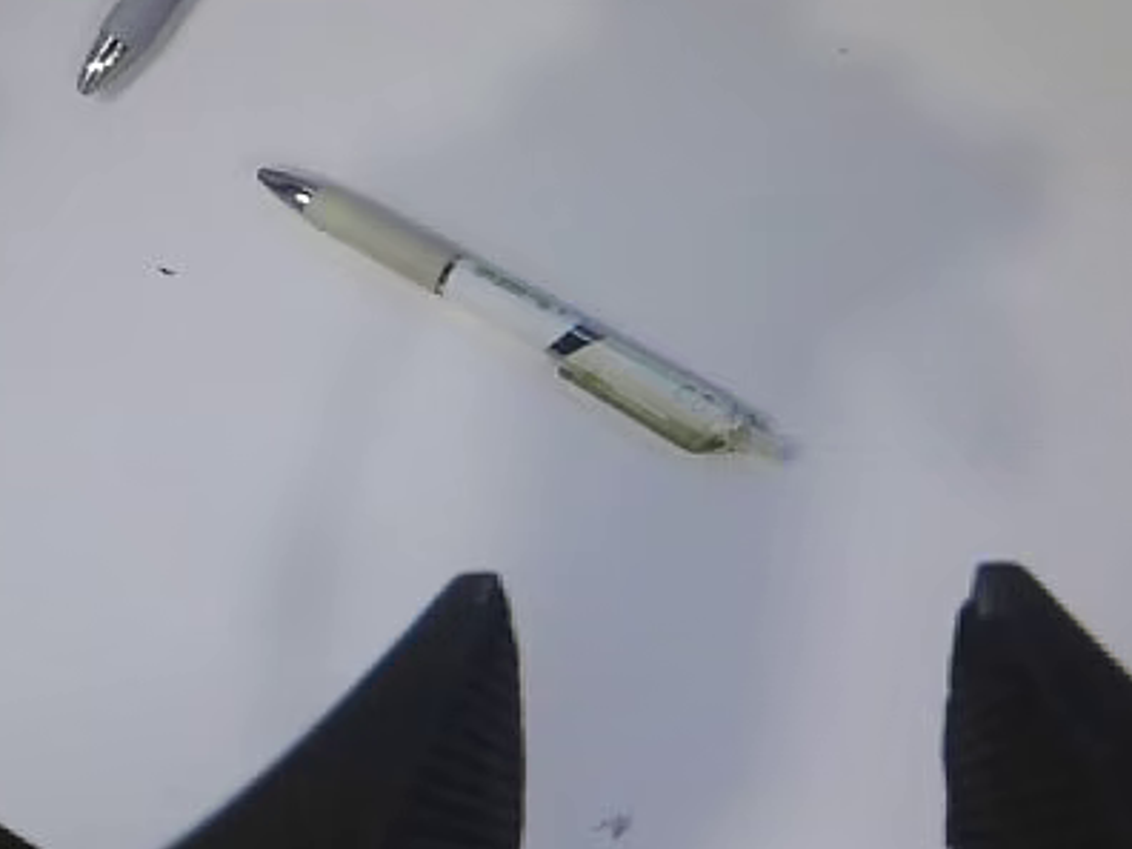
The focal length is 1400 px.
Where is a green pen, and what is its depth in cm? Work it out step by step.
Location: (515, 310)
Edge pixels: (259, 177), (776, 459)
Size in the image = √((776 − 259)² + (459 − 177)²) = 589 px
Actual size ≈ 14.9 cm
Depth = focal length × actual size / size in the image = 1400 × 14.9 / 589 = 35.4 cm
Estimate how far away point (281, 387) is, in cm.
35.1
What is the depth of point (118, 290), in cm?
35.4
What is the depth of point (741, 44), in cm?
36.9
